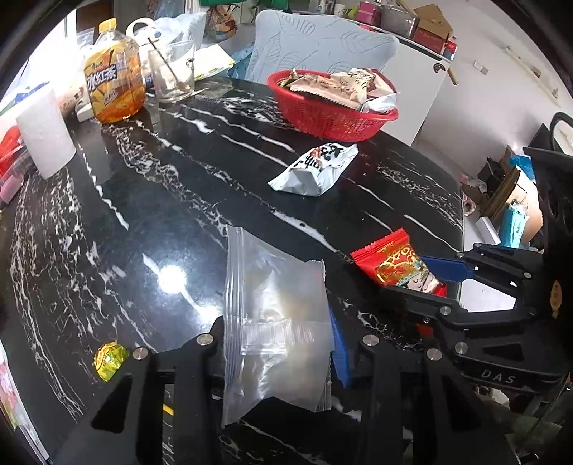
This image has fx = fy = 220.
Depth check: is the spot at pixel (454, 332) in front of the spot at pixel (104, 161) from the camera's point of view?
Yes.
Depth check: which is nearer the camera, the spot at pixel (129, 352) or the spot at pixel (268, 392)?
Looking at the spot at pixel (129, 352) and the spot at pixel (268, 392), what sits nearer the lens is the spot at pixel (268, 392).
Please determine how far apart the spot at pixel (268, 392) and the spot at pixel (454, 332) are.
The segment joining the spot at pixel (268, 392) and the spot at pixel (454, 332) has a length of 93 mm.
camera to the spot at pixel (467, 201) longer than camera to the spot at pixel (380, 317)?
Yes.
